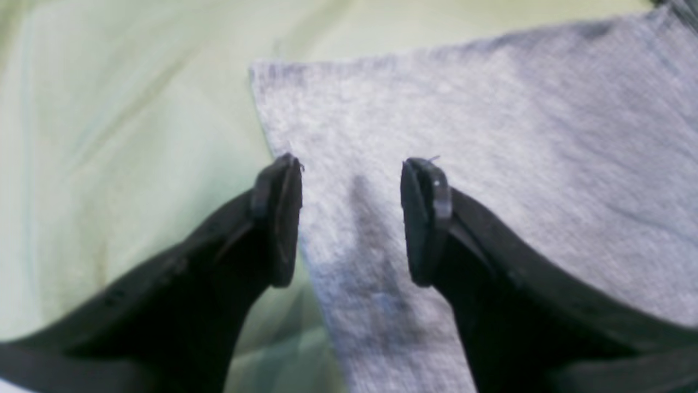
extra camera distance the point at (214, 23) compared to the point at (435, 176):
11 centimeters
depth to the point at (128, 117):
17 centimeters
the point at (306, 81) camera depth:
19 centimeters
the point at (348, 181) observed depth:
17 centimeters
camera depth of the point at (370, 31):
21 centimeters
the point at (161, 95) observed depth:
18 centimeters
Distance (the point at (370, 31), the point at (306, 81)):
6 centimeters
